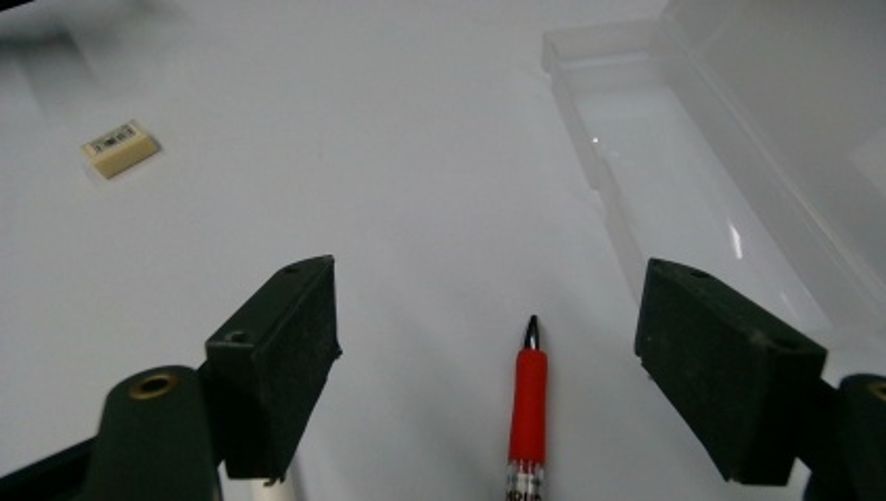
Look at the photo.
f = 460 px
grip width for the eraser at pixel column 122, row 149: 3.3 cm
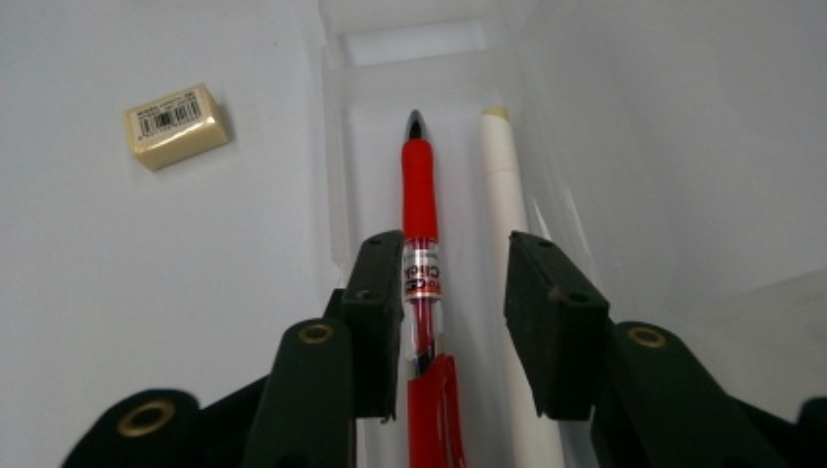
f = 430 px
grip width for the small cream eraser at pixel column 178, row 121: 3.4 cm
